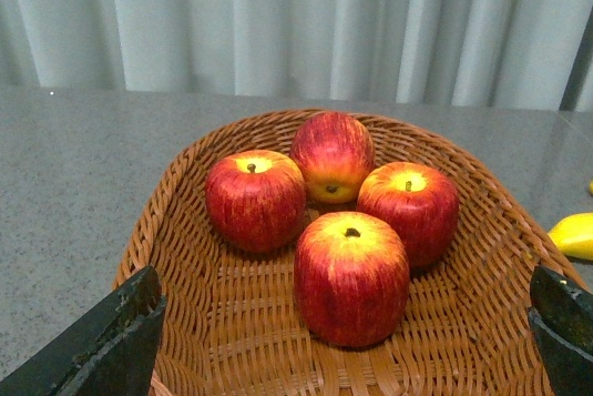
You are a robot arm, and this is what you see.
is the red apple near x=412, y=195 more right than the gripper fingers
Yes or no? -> Yes
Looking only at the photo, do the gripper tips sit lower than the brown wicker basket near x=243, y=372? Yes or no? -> No.
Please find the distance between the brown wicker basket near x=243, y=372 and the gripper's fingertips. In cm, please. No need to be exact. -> It measures 16 cm.
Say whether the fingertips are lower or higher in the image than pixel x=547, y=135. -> In the image, the fingertips appear lower than pixel x=547, y=135.
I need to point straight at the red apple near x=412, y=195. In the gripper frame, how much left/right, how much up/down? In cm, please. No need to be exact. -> You'd move 6 cm right and 8 cm down.
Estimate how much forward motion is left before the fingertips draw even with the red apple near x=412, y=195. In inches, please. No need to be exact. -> 6 in more.
